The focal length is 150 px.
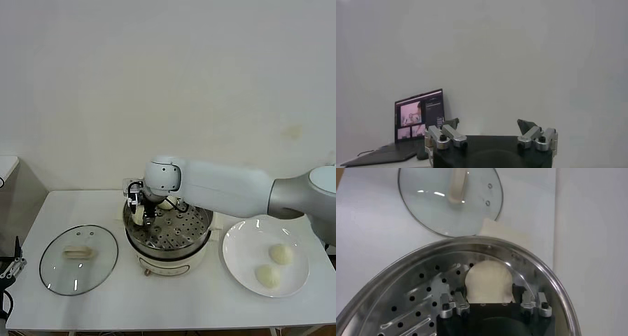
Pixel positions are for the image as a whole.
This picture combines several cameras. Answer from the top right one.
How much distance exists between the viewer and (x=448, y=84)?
2.833 feet

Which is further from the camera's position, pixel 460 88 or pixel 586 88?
pixel 460 88

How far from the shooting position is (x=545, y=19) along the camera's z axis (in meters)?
0.695

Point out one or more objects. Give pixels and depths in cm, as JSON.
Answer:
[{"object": "laptop", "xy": [419, 114], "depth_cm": 88.6}]

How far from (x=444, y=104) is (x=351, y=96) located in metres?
0.887

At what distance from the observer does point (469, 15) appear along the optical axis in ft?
2.800

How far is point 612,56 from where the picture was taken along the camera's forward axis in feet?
1.923

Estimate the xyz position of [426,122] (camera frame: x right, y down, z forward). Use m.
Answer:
(-0.321, 0.216, 0.854)

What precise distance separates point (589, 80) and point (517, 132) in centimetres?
37.5

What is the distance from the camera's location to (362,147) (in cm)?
108.7

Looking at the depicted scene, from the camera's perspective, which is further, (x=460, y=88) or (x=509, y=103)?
(x=460, y=88)

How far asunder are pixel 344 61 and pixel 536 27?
1.507m

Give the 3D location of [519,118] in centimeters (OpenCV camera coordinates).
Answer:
(17.1, 15.7, 69.8)

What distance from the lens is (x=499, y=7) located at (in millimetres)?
789

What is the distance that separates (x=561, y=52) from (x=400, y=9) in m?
1.087

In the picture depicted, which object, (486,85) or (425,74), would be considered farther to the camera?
(425,74)

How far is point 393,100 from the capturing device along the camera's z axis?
1018 millimetres

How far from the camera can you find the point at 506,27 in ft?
2.506
